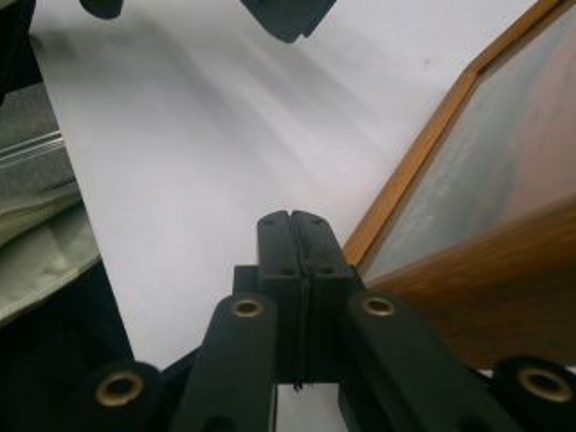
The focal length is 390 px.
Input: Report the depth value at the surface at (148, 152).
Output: 191 mm
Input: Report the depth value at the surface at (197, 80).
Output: 228 mm
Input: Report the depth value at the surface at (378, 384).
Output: 55 mm
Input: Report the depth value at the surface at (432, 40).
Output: 253 mm
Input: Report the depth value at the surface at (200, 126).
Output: 202 mm
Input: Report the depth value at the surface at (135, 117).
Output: 207 mm
